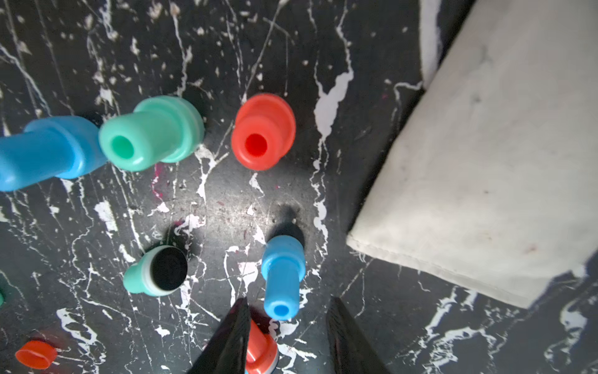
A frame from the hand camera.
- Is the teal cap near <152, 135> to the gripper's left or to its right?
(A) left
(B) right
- (A) left
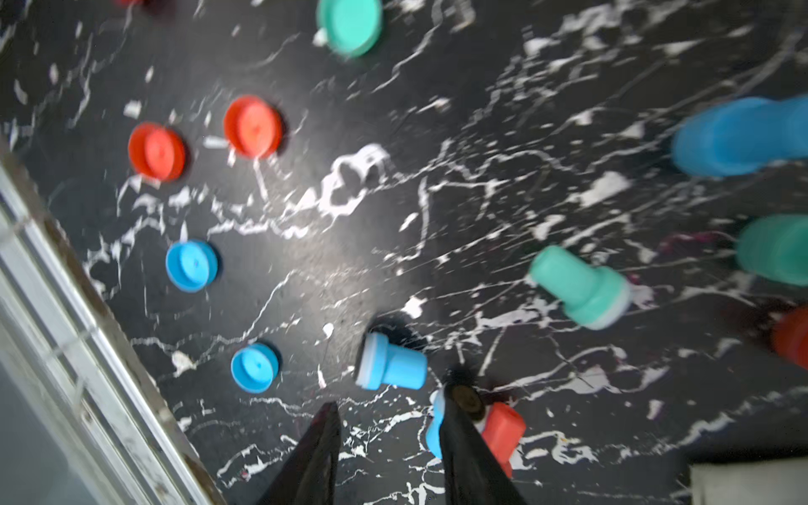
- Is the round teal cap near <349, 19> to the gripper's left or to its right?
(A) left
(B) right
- (A) left
